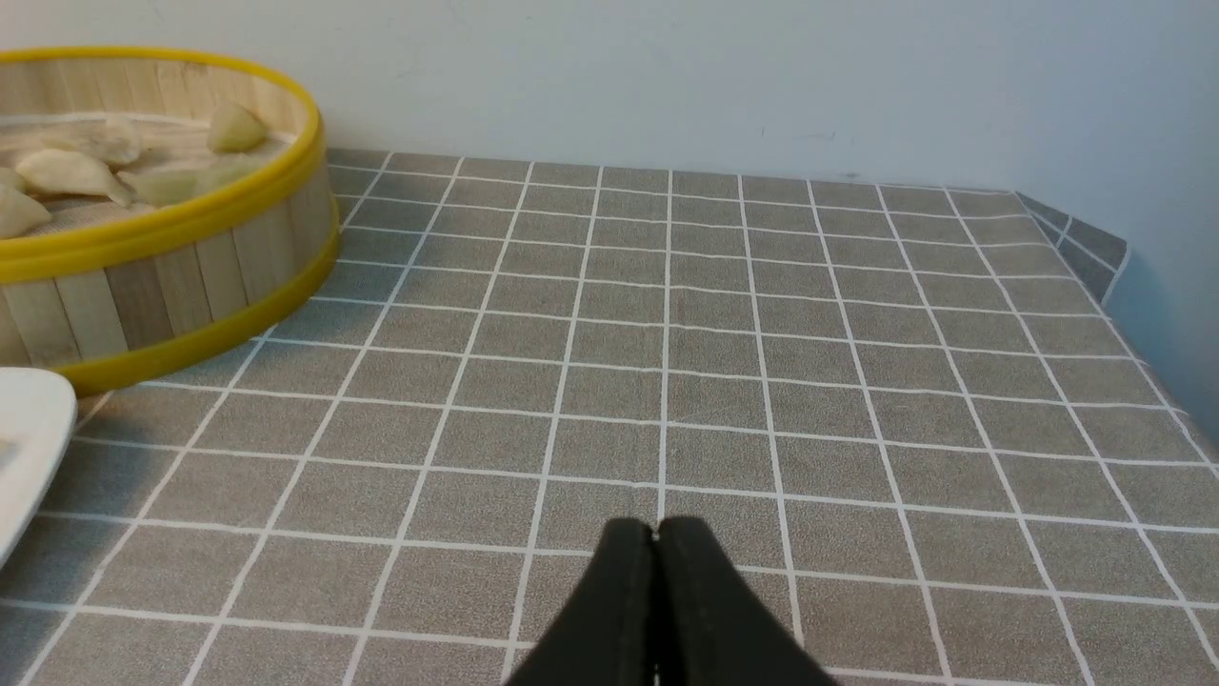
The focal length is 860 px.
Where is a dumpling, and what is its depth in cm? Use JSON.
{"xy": [69, 172], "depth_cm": 45.0}
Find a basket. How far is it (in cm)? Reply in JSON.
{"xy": [137, 293], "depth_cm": 36.2}
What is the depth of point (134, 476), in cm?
33.6
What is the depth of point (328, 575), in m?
0.301
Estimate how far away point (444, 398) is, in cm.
38.5
